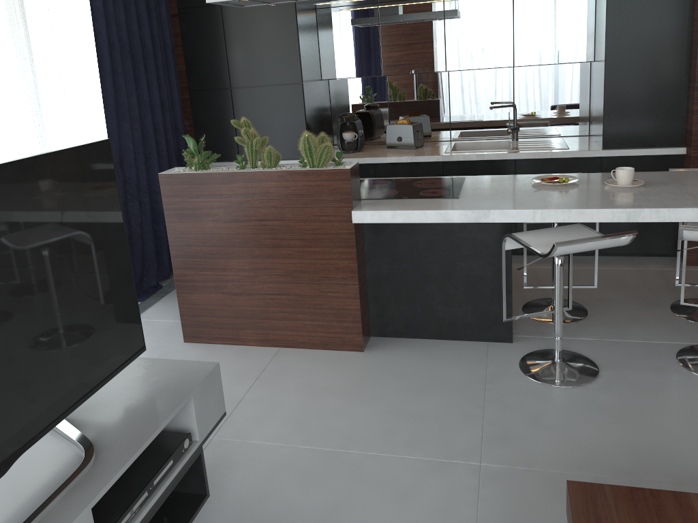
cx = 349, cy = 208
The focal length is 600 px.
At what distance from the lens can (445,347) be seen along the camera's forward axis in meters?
3.08

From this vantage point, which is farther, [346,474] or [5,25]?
[5,25]

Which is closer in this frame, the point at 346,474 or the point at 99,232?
the point at 99,232

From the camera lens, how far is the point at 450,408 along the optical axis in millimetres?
2554

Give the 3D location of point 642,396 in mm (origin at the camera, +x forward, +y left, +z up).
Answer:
(2537, -1236, -796)

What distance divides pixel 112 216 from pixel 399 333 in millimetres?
1824

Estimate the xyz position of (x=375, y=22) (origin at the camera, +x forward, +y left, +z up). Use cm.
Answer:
(462, -21, 143)

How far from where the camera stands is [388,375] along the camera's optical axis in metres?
2.86

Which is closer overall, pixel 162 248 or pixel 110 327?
pixel 110 327

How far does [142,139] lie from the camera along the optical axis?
162 inches

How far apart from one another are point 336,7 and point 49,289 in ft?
11.9

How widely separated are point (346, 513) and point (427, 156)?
107 inches

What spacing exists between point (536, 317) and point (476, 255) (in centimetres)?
63

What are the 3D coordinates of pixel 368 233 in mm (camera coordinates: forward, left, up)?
(3121, -101, -132)

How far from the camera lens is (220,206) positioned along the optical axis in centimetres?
309

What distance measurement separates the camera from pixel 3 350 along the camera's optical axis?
4.68 ft

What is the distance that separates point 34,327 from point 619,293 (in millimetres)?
3175

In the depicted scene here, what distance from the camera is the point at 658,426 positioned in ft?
7.66

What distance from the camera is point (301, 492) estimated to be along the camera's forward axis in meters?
2.12

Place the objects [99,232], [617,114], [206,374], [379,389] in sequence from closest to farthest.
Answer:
[99,232]
[206,374]
[379,389]
[617,114]

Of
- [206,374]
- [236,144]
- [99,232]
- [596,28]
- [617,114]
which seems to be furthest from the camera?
[236,144]

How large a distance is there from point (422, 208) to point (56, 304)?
1.69m

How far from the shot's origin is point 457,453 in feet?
7.43
